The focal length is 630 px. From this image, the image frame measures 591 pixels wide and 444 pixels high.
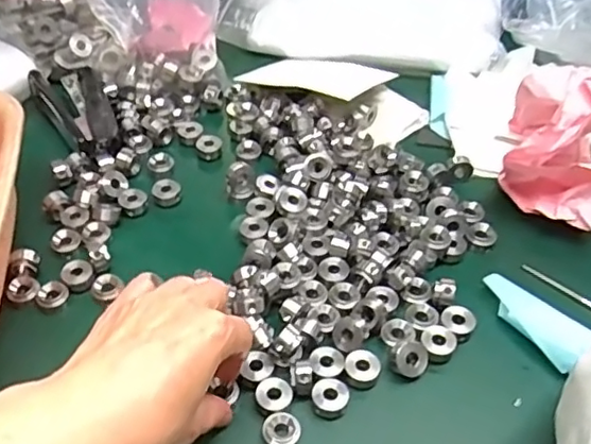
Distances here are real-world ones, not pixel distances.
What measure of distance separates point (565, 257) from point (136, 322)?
0.952 feet

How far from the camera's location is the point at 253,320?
0.358 meters

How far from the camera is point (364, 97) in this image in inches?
19.93

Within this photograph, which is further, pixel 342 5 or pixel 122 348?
pixel 342 5

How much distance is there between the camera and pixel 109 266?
39.9 cm

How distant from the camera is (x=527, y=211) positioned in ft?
1.424

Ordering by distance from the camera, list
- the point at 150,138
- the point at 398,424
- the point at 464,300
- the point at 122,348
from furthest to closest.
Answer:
the point at 150,138
the point at 464,300
the point at 398,424
the point at 122,348

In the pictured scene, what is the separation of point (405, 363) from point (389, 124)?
226 mm

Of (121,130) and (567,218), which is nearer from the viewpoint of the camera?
(567,218)

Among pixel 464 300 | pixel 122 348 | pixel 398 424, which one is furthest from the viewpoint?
pixel 464 300

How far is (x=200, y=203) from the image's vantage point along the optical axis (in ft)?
1.521

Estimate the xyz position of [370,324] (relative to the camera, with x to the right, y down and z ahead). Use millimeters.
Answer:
(43, 60, 367)

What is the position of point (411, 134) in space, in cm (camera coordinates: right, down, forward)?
(9.1, -6.8, 51.1)

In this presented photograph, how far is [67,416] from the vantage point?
225 millimetres

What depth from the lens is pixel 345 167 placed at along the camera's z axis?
1.513 ft

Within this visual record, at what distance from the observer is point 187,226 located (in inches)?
17.54

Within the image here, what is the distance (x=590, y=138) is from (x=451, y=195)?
0.383 ft

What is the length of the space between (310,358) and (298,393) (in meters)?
0.023

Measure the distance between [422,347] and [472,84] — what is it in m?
0.265

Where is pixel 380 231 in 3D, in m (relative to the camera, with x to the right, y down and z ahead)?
(0.056, 0.006, 0.423)

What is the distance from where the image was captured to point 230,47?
0.592 meters

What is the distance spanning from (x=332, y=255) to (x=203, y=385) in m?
0.160

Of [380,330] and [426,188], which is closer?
[380,330]
